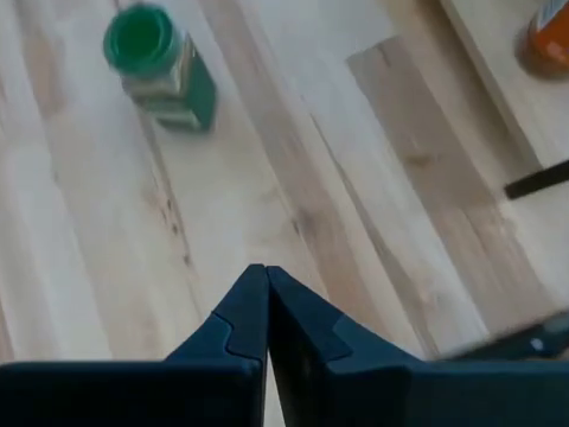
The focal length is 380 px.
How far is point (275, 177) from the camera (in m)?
0.301
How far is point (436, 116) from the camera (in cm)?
28.2
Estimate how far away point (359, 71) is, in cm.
29.9
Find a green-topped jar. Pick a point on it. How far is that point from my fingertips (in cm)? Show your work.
Where the fingertips would meet: pixel (267, 280), depth ≈ 10.9 cm
Green-topped jar: pixel (149, 51), depth ≈ 22.1 cm
Ahead = object depth − fingertip depth = 22.1 − 10.9 = 11.2 cm
Right of the fingertips ≈ -5.7 cm
Down from the fingertips ≈ -11.3 cm
Distance = √(ahead² + right² + down²) = √(11.2² + (-5.7)² + (-11.3)²) = 16.9 cm
